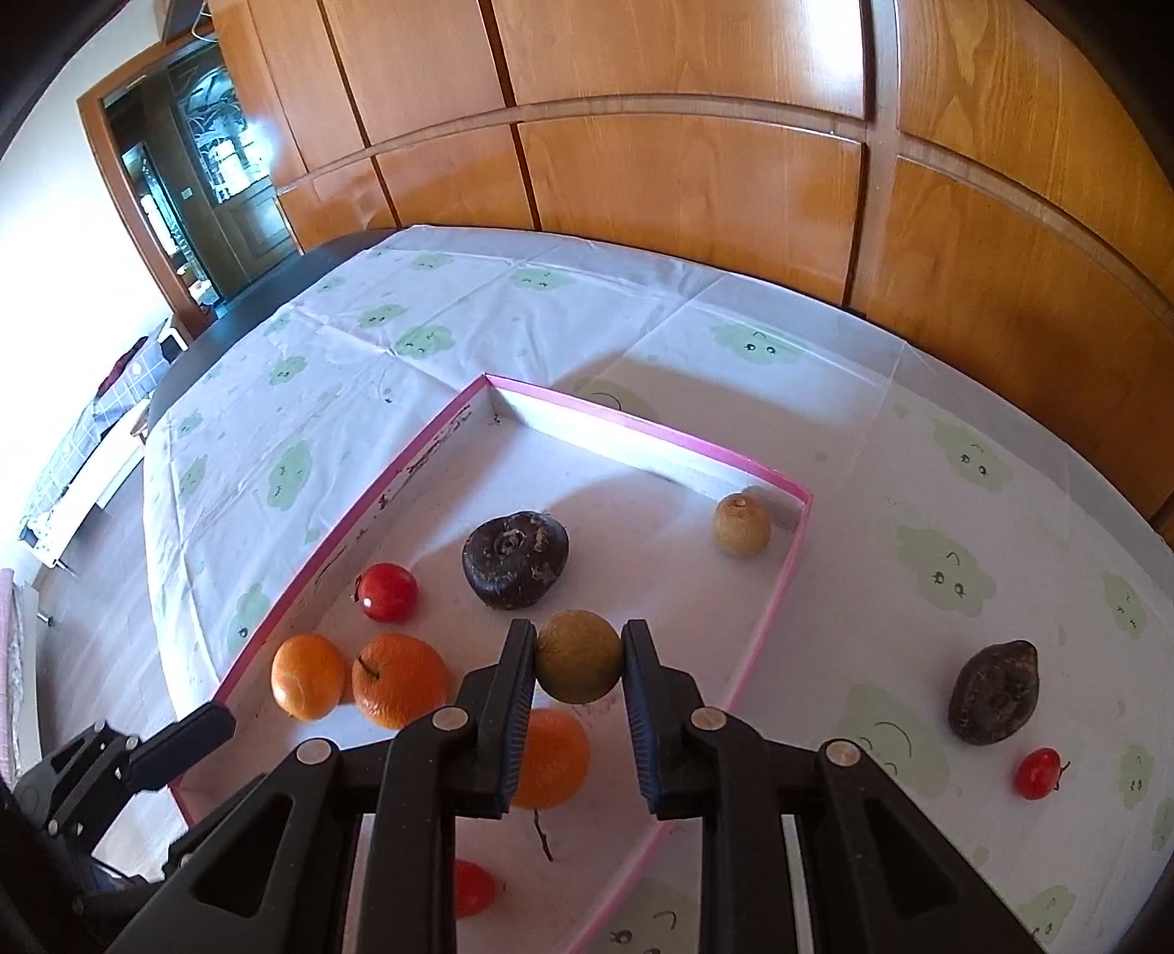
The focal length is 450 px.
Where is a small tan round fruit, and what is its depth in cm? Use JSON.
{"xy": [580, 654], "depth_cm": 10.3}
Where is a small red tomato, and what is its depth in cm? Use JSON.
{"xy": [385, 591], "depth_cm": 18.1}
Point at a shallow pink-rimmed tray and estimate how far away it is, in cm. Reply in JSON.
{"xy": [633, 488], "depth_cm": 22.0}
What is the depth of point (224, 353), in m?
0.49
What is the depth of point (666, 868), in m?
0.13
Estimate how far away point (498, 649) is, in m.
0.18
